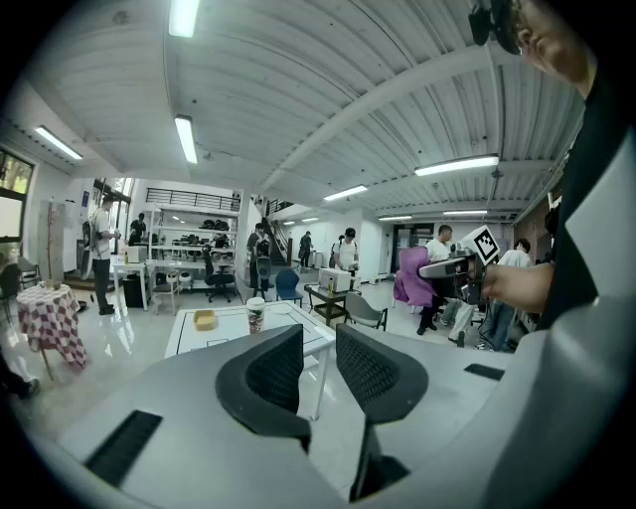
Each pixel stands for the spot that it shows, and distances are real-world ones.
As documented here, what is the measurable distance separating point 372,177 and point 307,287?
353.8 cm

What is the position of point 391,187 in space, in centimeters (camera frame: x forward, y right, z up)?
(420.5, 219.4, 211.6)

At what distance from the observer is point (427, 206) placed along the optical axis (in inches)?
202.67

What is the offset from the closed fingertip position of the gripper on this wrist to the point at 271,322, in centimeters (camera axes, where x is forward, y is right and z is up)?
(90.8, -36.9, -44.6)

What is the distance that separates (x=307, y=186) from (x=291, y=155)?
2105mm

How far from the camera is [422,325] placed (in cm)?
276.2

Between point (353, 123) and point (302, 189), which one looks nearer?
point (353, 123)

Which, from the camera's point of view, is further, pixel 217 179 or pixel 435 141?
pixel 217 179

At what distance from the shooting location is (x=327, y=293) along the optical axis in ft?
7.975

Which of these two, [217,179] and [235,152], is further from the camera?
[217,179]

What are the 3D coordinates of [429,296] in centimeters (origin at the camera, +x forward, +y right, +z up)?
(28.8, 24.6, -9.5)

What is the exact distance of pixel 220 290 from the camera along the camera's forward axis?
3501 millimetres

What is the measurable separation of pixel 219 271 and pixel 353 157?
4499 mm

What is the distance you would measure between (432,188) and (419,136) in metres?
2.463

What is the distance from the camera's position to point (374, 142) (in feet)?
7.993

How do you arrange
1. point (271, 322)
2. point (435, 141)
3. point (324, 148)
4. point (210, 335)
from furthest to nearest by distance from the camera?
point (324, 148) → point (435, 141) → point (271, 322) → point (210, 335)

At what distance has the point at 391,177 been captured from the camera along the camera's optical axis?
12.197ft

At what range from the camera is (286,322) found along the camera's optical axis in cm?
104.5

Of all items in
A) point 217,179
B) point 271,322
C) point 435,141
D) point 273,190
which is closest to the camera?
point 271,322

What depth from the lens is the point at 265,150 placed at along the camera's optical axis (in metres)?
2.891

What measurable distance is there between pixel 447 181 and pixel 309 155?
3.776m

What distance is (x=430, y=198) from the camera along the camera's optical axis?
4.553 metres

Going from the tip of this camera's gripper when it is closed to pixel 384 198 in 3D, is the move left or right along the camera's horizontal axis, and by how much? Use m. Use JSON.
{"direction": "right", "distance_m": 2.438}

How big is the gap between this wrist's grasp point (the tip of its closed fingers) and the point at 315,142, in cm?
302.4

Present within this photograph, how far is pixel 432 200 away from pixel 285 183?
5.423 metres

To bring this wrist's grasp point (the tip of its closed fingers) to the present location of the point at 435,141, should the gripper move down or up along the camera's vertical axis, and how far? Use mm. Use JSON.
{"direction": "up", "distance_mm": 2152}

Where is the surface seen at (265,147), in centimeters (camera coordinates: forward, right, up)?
(278.2, -121.4, 237.2)
